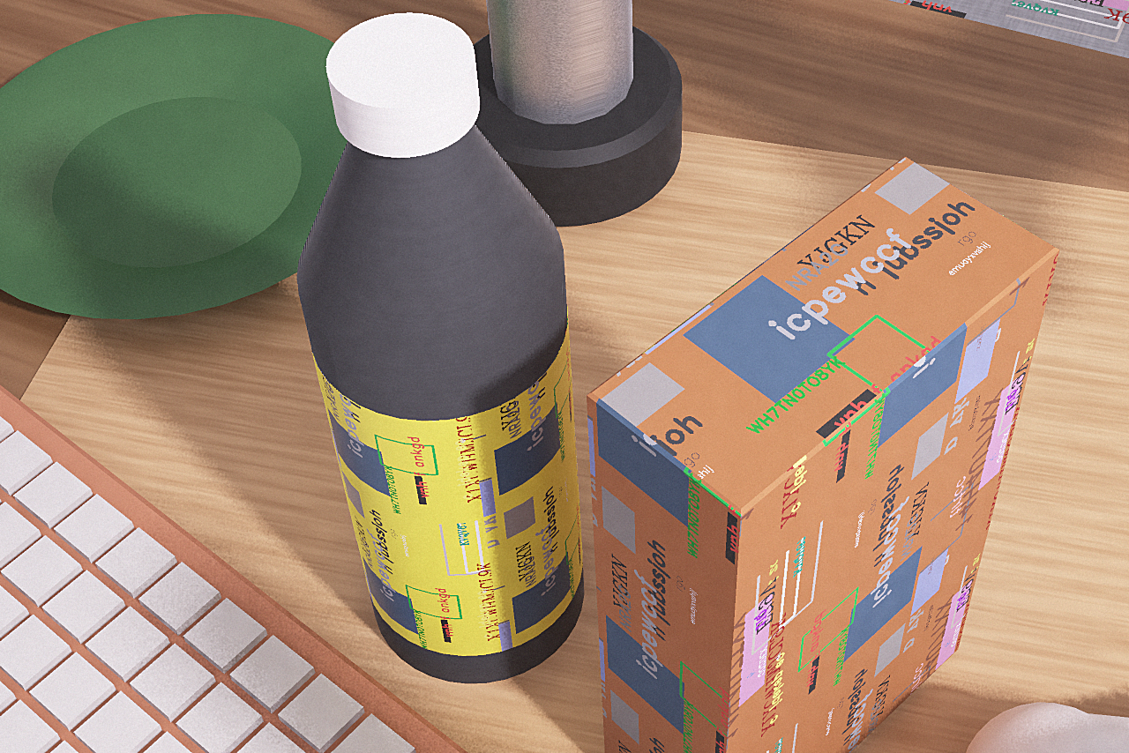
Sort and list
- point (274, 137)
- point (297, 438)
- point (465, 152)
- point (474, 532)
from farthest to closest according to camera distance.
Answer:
point (274, 137)
point (297, 438)
point (474, 532)
point (465, 152)

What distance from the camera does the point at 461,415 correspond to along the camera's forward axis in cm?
38.1

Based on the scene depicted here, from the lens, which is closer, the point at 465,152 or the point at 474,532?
the point at 465,152

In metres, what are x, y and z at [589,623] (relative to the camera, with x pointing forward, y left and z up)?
(0.480, -0.007, -0.070)

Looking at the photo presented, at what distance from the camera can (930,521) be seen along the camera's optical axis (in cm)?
38.9

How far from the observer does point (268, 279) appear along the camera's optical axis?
0.552 m

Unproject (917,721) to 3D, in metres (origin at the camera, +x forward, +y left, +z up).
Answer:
(0.456, -0.095, -0.093)

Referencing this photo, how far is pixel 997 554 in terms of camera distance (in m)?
0.489

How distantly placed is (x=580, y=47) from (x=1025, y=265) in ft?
0.761

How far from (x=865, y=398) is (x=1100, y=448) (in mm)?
215

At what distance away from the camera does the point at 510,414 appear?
387 mm

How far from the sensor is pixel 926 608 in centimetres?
42.6

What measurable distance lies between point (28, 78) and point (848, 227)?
1.251 feet

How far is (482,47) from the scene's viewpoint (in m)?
0.595

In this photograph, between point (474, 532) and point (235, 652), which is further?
point (235, 652)

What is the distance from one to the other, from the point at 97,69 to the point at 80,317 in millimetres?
116

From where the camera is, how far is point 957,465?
1.247 ft
